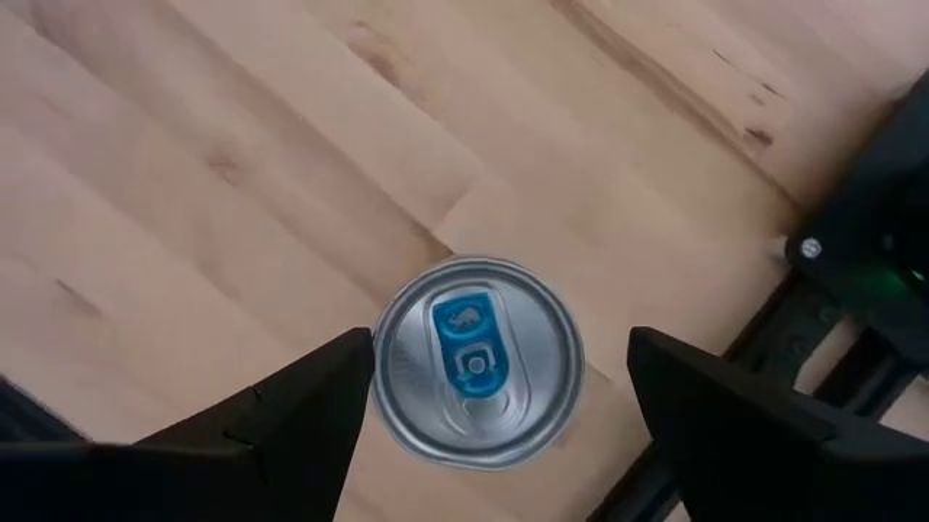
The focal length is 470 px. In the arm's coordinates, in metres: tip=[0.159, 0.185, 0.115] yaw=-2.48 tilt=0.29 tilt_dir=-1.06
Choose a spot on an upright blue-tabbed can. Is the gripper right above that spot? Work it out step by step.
Upright blue-tabbed can: pixel (479, 360)
Going straight down, the gripper lands at: (505, 343)
Error right in the picture ≈ -0.005 m
Error up in the picture ≈ -0.004 m
Picture right, in the arm's axes = (cos(yaw), sin(yaw)) = (cos(-2.48), sin(-2.48)) = (-0.789, -0.614)
Picture up, in the arm's axes = (-sin(yaw), cos(yaw)) = (0.614, -0.789)
Move = error right × picture right + error up × picture up = -0.005 × (-0.789, -0.614) + (-0.004) × (0.614, -0.789) = (0.001, 0.006) m
Goal = tip + move = (0.159, 0.185) + (0.001, 0.006) = (0.160, 0.191) m
Length of the move = √(0.001² + 0.006²) = 0.006 m
Lined up (within 0.02 m)? 0.006 < 0.02, so yes
